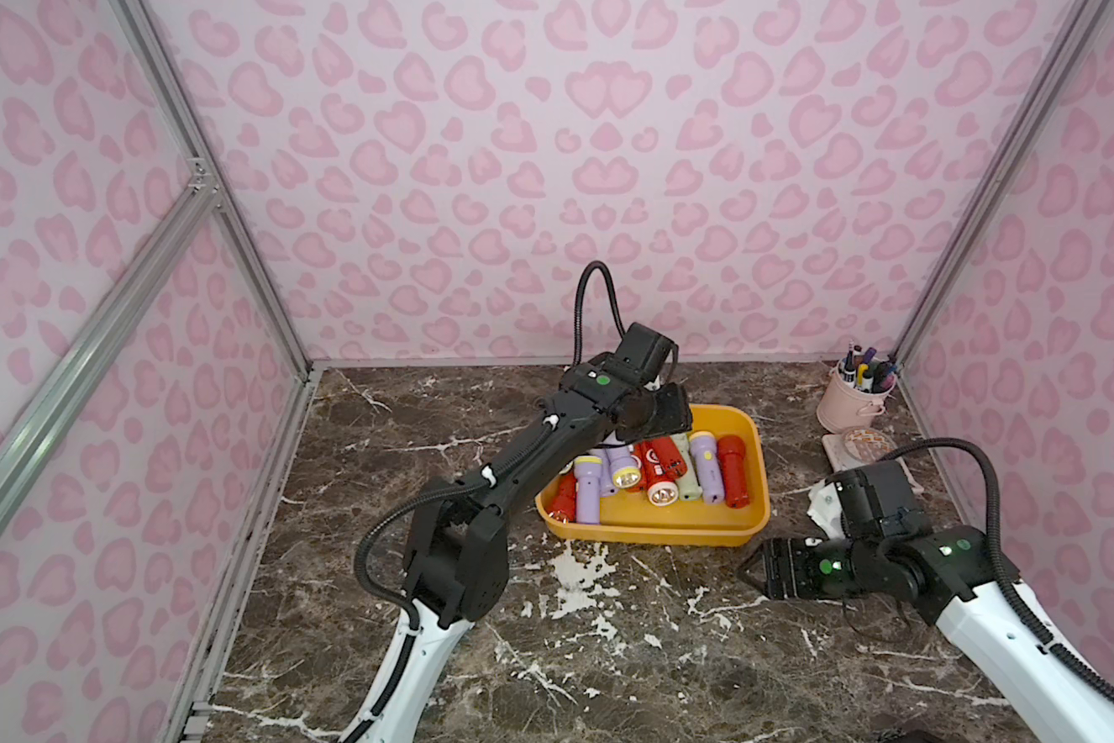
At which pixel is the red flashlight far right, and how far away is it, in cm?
(733, 450), 104.7 cm
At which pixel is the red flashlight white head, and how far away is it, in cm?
(664, 490), 100.4 cm
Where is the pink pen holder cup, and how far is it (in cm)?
(843, 408), 105.4 cm
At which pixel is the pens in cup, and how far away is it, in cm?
(862, 369), 102.3 cm
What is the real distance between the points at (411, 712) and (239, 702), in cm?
34.5
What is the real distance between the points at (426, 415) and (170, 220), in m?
0.488
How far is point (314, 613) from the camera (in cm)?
91.9
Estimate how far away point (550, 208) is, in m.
1.025
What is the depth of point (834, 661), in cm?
86.6
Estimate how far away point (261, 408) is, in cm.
115.1
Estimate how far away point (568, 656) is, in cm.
87.1
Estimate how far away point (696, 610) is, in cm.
91.1
